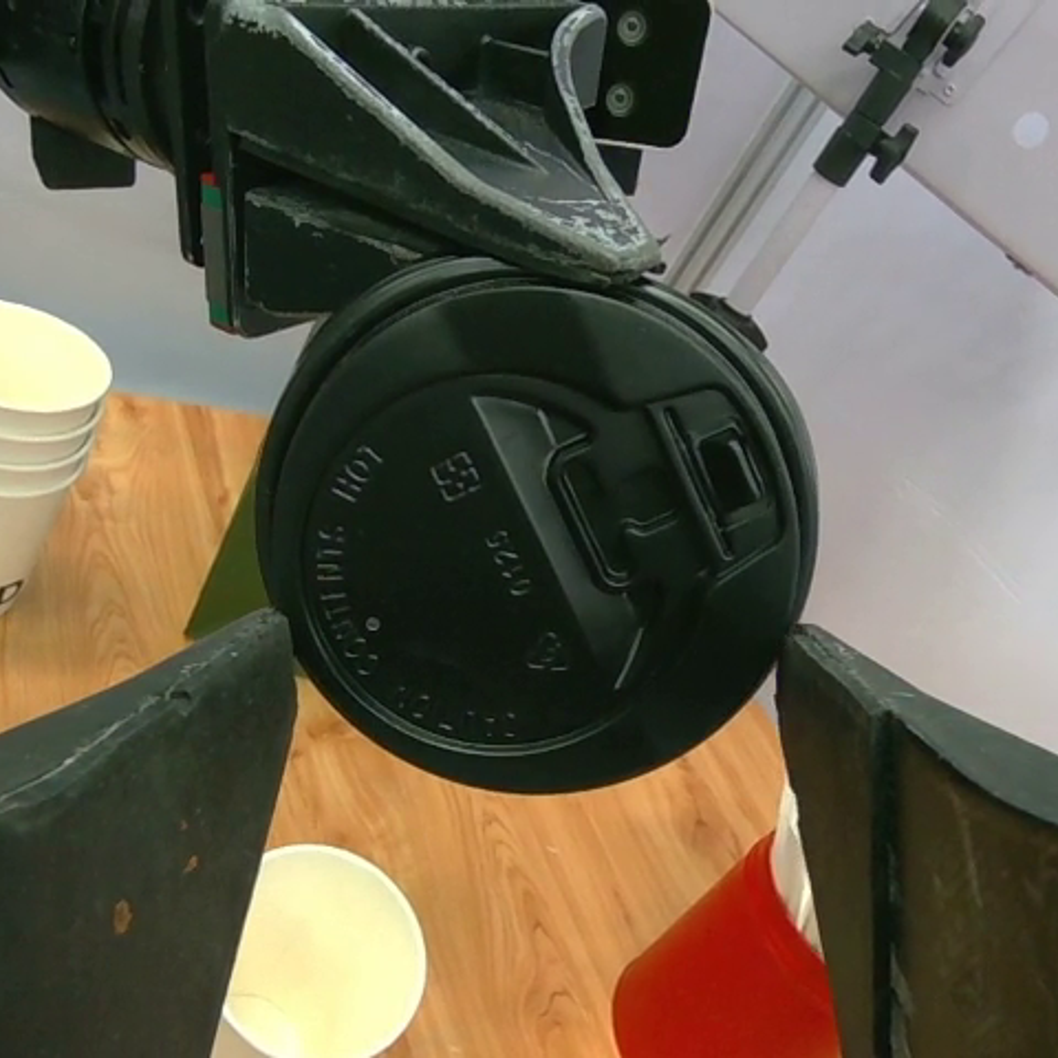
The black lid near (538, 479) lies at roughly 13.7 cm from the camera.
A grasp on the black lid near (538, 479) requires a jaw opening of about 8.2 cm.
